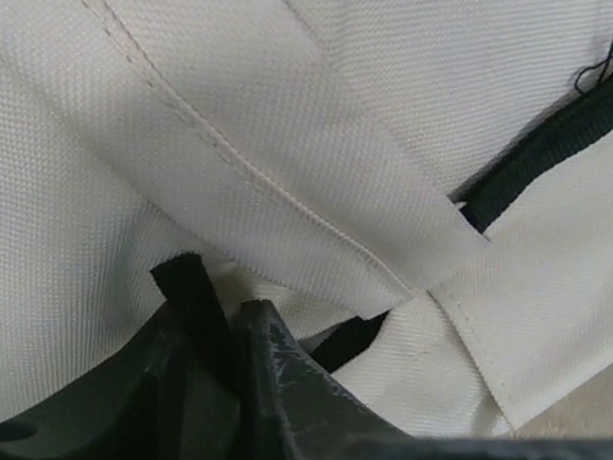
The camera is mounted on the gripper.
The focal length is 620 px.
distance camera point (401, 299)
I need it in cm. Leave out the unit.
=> 14.5
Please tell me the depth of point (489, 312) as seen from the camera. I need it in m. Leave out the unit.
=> 0.170
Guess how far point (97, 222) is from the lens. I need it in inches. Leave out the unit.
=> 4.7
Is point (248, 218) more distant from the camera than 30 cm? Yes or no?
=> No
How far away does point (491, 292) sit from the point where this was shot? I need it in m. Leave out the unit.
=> 0.169
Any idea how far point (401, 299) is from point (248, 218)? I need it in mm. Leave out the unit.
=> 45
